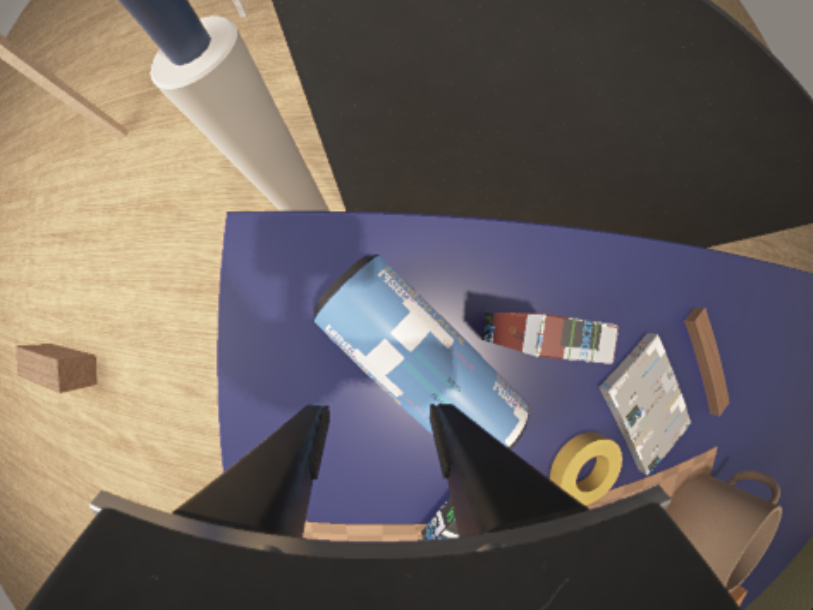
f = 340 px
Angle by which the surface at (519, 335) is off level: 90°
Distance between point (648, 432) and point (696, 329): 10 centimeters
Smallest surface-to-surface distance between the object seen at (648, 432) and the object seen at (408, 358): 8 centimeters
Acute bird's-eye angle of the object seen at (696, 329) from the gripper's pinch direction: 58°
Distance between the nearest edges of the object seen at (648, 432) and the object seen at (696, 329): 4 centimeters
